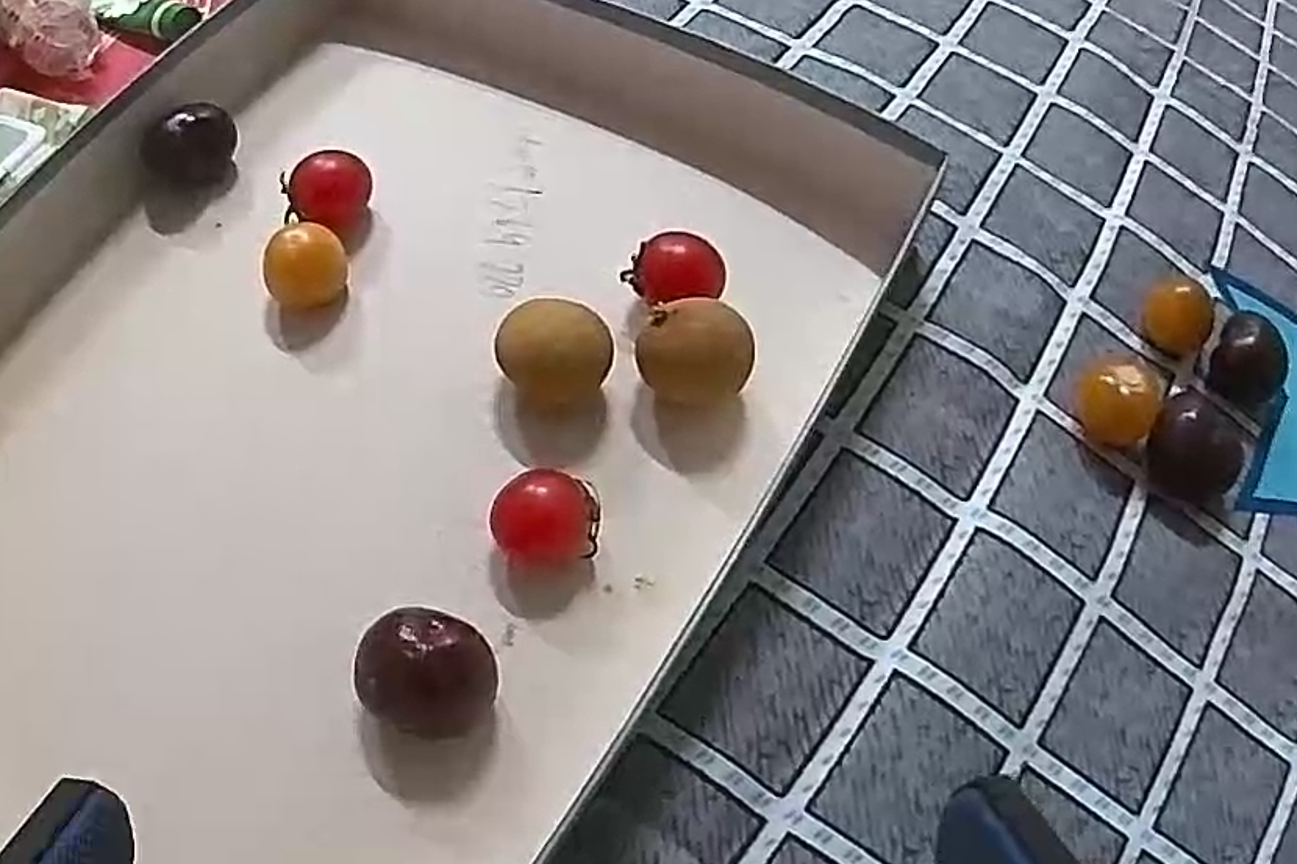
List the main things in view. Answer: Shallow box, round fruits, patterned cloth, gripper tips
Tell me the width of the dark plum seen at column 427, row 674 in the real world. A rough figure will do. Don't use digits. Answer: twenty-eight millimetres
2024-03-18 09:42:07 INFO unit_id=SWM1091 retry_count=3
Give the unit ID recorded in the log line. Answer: SWM1091
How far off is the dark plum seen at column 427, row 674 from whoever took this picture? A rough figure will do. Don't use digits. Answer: one hundred eighty millimetres
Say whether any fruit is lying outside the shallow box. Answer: Yes, some is
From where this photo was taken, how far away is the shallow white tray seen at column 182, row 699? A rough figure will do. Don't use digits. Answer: two hundred one millimetres
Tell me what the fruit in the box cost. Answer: Can't tell from the photo
